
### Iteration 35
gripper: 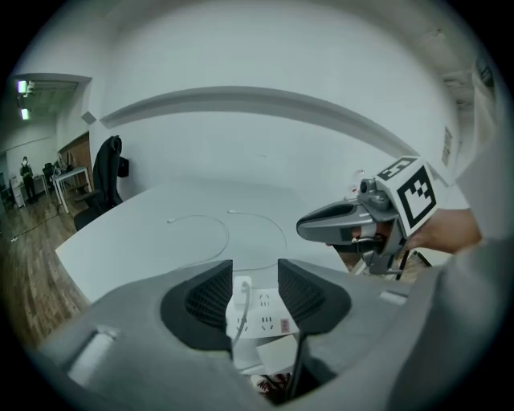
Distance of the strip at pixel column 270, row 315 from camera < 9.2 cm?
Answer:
no
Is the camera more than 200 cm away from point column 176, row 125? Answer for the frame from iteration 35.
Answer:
no

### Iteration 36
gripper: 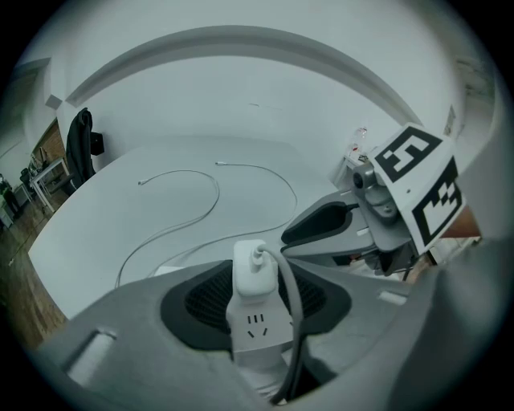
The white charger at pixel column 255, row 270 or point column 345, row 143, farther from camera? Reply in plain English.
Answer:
Between the white charger at pixel column 255, row 270 and point column 345, row 143, the more distant from the lens is point column 345, row 143.

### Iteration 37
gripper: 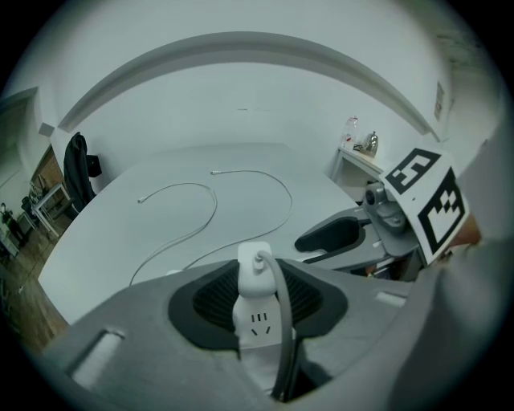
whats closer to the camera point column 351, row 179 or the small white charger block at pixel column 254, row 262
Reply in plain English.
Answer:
Of the small white charger block at pixel column 254, row 262 and point column 351, row 179, the one nearer the lens is the small white charger block at pixel column 254, row 262.
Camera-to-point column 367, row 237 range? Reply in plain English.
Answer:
Along the camera's viewing axis, point column 367, row 237 is 9.7 cm out.
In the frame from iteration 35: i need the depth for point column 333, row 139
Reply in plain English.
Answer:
Point column 333, row 139 has a depth from the camera of 87.8 cm.
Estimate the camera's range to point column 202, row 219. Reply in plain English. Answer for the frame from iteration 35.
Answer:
Point column 202, row 219 has a depth from the camera of 47.1 cm.
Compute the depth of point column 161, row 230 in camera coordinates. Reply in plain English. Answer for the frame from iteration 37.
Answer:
Along the camera's viewing axis, point column 161, row 230 is 21.7 cm out.
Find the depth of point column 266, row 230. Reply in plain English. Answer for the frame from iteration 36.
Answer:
The image puts point column 266, row 230 at a depth of 22.6 cm.
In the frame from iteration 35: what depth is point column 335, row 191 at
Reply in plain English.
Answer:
The distance from the camera to point column 335, row 191 comes out to 106.4 cm.
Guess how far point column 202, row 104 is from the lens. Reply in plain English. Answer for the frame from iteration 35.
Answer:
The camera depth at point column 202, row 104 is 84.6 cm.
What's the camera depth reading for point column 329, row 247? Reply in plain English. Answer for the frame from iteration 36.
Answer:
The distance from the camera to point column 329, row 247 is 10.5 cm.
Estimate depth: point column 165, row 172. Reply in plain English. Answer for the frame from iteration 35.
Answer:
From the lens, point column 165, row 172 is about 113.0 cm away.
